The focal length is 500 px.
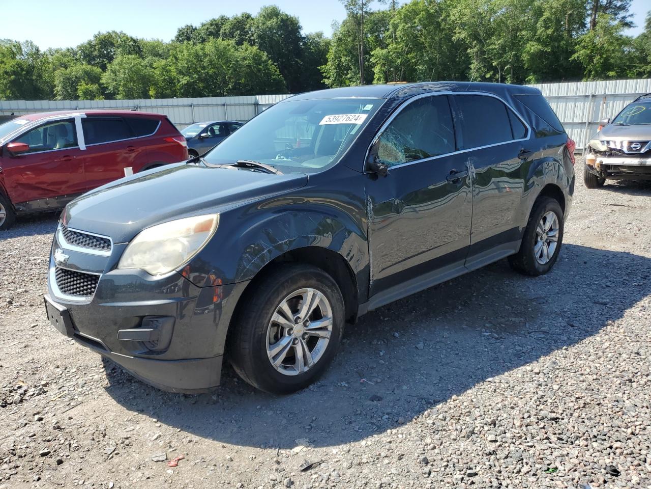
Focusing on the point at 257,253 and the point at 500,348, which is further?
the point at 500,348

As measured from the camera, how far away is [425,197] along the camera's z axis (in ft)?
12.2

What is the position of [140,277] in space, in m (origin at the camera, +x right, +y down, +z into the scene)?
(-0.98, 0.17, 2.63)

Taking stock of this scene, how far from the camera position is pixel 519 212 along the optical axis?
4.71 meters

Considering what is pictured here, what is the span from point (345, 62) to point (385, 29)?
21.3 ft

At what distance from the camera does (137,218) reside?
2854mm

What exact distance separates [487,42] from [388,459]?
190 feet

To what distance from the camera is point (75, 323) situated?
2852 mm

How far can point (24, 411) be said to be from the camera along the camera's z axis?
3.04 m

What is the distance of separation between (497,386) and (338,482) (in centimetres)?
133

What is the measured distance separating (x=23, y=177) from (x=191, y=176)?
598 centimetres

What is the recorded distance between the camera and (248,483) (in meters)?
2.43

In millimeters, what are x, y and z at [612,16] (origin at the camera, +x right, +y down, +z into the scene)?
(28071, -22253, 48719)

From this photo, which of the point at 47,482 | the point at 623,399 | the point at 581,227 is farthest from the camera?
the point at 581,227

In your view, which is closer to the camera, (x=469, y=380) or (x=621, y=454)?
(x=621, y=454)

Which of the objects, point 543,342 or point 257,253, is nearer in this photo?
point 257,253

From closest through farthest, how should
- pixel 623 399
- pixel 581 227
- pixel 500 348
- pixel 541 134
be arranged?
pixel 623 399, pixel 500 348, pixel 541 134, pixel 581 227

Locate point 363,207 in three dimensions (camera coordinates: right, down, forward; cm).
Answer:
(26, -25, 334)

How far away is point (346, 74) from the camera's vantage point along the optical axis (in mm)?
67562

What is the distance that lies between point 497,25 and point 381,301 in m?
56.5

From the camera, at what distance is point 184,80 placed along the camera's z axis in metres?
64.8

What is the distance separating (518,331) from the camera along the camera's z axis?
4020mm

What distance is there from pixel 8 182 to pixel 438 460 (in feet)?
26.4
